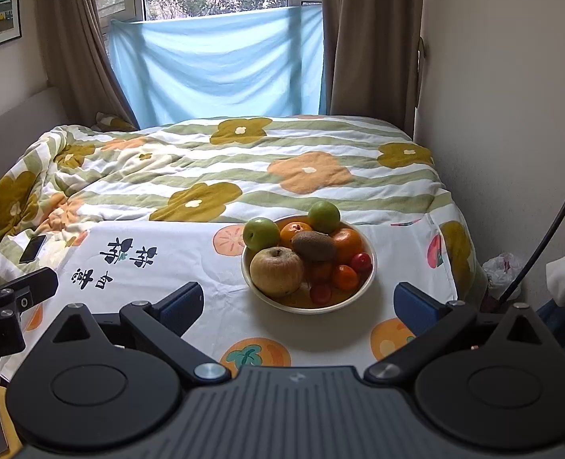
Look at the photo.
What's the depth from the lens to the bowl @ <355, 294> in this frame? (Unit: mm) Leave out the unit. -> 377
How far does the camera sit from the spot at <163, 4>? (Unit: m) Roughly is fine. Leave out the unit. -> 1.24
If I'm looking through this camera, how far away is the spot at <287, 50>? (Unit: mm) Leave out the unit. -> 1443
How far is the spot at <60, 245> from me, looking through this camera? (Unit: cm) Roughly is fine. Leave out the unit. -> 79
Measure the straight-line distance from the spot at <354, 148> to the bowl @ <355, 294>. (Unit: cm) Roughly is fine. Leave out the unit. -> 89
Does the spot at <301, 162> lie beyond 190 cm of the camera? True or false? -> false
